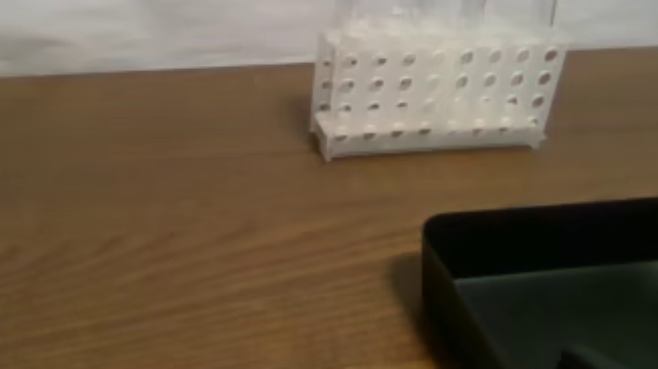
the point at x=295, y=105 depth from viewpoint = 571 mm
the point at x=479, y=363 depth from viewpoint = 320 mm
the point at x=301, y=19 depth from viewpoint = 628 mm
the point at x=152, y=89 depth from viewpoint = 573 mm
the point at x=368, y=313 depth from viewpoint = 369 mm
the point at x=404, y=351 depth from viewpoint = 349 mm
